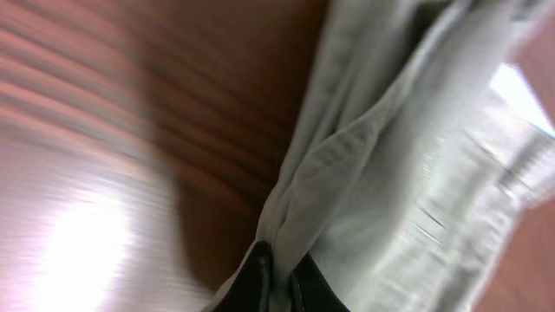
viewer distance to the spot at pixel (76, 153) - 12.9 centimeters
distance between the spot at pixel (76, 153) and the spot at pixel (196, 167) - 5.4 centimeters
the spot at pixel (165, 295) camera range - 16.0 centimeters
